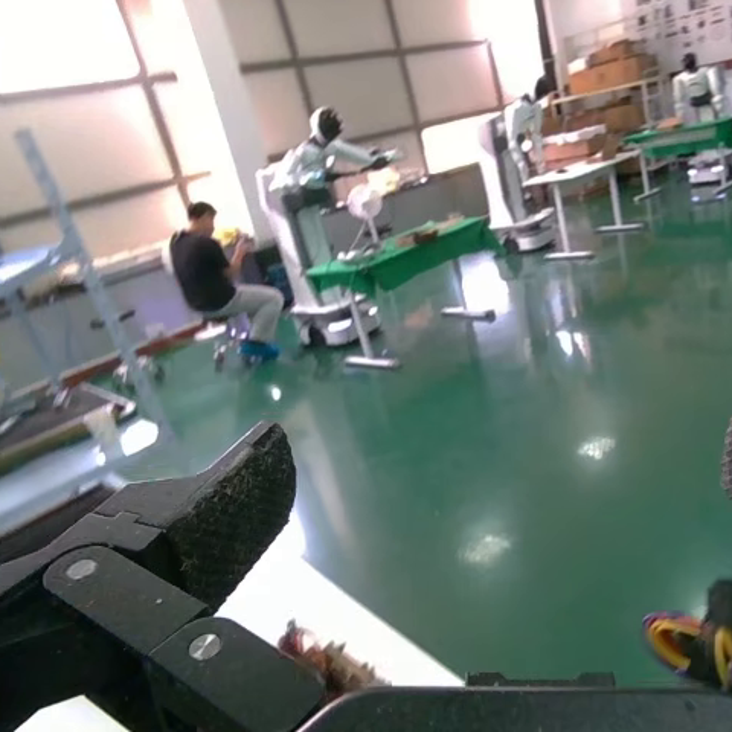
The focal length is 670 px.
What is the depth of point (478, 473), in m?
2.577
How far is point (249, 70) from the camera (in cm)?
563.7
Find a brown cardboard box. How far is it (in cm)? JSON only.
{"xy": [621, 72], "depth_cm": 701.7}
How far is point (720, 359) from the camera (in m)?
2.909
